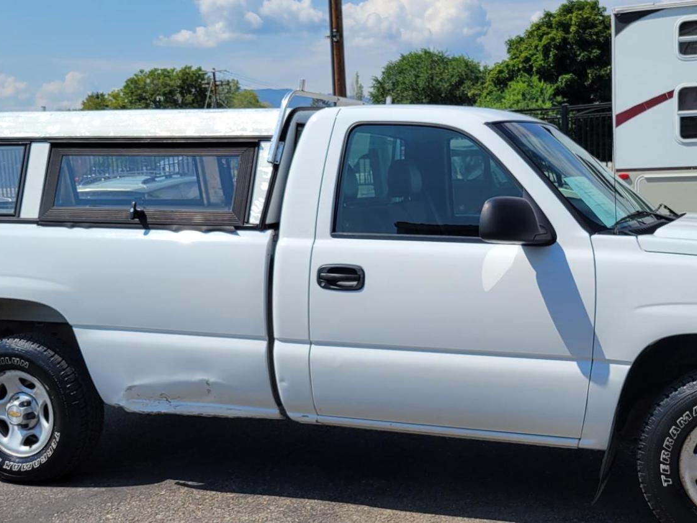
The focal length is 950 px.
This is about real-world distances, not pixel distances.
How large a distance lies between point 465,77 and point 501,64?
12.1 meters

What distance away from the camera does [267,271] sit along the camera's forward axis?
167 inches

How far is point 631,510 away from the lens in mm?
4255

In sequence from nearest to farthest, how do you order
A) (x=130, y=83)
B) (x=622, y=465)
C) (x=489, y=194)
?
(x=489, y=194), (x=622, y=465), (x=130, y=83)

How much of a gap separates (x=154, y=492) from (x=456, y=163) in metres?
2.19

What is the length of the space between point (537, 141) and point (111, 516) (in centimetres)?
259

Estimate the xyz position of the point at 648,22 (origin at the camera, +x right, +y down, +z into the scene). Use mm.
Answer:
(2657, -2119, 8301)

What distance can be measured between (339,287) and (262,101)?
1.26 m

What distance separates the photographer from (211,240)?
4.35 m

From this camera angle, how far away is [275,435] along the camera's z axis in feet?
18.4

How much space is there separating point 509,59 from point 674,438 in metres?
46.8

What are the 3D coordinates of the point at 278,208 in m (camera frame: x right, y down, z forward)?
(-0.31, -0.24, 4.32)

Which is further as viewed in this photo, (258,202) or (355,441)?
(355,441)

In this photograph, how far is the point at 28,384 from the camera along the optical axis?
4.92 m

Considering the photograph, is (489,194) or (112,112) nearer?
(489,194)

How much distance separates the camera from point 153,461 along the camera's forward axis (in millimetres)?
5253

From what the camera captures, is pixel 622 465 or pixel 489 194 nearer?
pixel 489 194

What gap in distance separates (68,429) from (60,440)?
0.07 metres

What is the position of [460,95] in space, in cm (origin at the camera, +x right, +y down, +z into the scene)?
(714, -1061, 6067)

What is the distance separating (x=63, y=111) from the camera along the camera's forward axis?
499 cm

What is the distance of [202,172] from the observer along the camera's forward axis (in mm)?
4533

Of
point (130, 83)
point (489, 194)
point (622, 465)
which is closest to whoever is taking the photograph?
point (489, 194)

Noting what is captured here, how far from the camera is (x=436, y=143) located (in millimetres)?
4210
